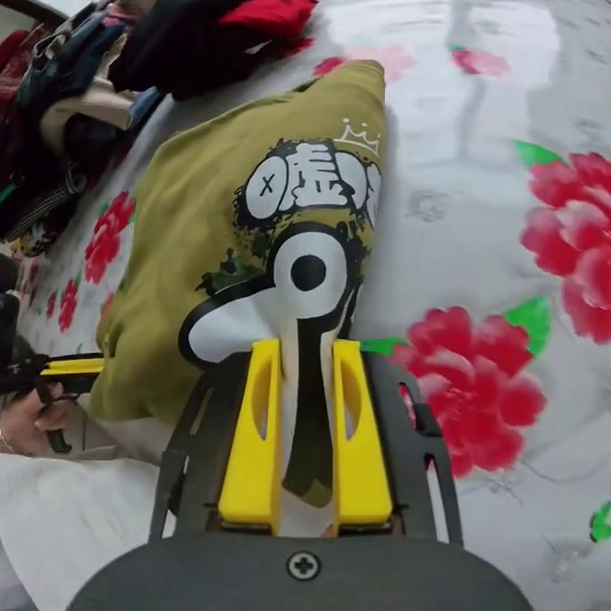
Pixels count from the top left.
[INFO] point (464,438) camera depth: 18 centimeters
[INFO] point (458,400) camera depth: 19 centimeters
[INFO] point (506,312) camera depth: 19 centimeters
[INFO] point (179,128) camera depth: 49 centimeters
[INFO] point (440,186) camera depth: 23 centimeters
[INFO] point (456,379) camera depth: 19 centimeters
